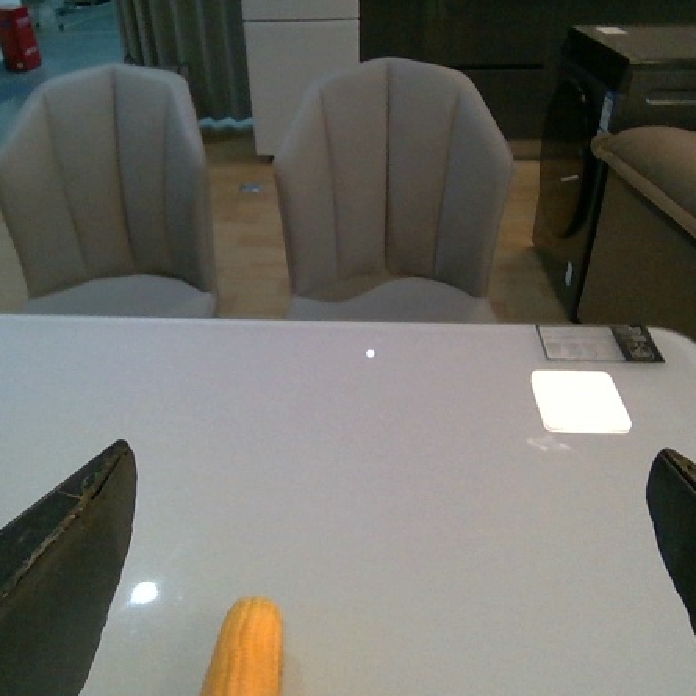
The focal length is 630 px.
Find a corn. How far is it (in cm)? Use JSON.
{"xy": [247, 657], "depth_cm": 36.4}
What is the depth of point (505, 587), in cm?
47.1
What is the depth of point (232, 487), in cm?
56.1
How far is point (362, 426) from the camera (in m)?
0.632
